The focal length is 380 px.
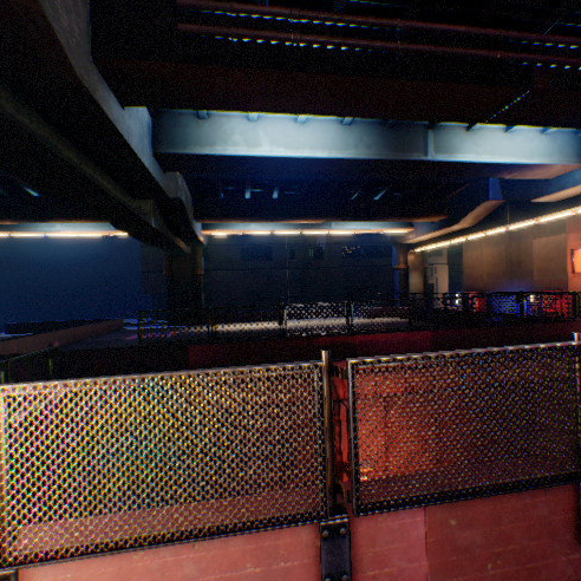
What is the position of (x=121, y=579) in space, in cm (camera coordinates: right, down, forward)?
(-121, 208, 280)

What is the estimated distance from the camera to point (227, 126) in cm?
1389

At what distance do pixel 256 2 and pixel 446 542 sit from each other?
1005 centimetres

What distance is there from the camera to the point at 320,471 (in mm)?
2812

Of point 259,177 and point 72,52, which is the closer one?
point 72,52

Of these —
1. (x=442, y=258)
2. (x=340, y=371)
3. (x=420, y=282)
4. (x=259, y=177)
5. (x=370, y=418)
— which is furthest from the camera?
(x=442, y=258)

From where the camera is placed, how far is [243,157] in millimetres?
14145

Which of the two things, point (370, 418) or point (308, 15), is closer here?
point (308, 15)

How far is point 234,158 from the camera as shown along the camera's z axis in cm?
1425

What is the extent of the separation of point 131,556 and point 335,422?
11718 mm

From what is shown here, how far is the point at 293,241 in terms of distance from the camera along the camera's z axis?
47.8 m

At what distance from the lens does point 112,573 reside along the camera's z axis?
2794mm

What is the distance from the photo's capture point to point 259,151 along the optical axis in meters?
14.0

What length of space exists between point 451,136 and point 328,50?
8.40 m

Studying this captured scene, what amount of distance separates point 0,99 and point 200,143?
6.90 m

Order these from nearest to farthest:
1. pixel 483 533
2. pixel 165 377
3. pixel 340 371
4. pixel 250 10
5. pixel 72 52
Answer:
pixel 165 377
pixel 340 371
pixel 483 533
pixel 72 52
pixel 250 10

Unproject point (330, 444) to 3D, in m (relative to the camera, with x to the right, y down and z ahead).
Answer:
(0.32, 1.22, 2.97)

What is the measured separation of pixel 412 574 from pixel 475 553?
584 mm

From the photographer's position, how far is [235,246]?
4588 cm

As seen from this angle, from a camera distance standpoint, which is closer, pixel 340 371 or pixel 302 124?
pixel 340 371

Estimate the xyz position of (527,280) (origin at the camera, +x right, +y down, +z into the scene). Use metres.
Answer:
(18.08, -0.79, 27.62)

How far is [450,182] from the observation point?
76.2 ft

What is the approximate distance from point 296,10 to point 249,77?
5.64 ft
